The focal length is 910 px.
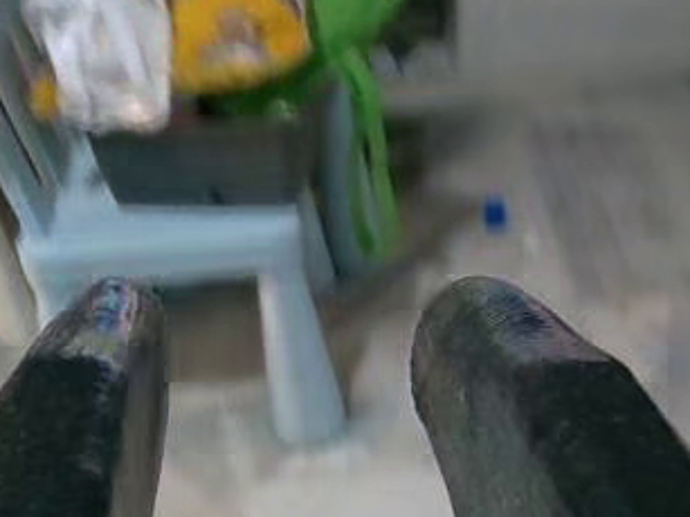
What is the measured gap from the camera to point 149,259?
896 mm

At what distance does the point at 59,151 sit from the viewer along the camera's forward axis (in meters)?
0.984

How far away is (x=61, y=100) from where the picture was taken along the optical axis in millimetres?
842

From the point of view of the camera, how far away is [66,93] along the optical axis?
0.836 metres

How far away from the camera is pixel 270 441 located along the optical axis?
3.397 ft

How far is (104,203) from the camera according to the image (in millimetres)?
947

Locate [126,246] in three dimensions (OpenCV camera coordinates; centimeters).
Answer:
(-21.8, -1.3, 89.5)

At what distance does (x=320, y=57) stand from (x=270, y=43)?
0.259 feet

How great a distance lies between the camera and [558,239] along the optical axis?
1287 millimetres

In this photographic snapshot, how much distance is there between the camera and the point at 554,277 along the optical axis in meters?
1.230

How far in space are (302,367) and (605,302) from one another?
17.00 inches

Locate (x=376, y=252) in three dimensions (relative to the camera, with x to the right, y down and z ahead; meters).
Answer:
(0.034, -0.007, 1.069)

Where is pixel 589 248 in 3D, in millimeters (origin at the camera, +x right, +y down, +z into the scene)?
(323, -14, 1272)

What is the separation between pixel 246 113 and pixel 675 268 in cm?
64.6

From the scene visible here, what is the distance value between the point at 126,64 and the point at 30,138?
0.159 metres

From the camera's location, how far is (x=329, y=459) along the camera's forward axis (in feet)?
3.327
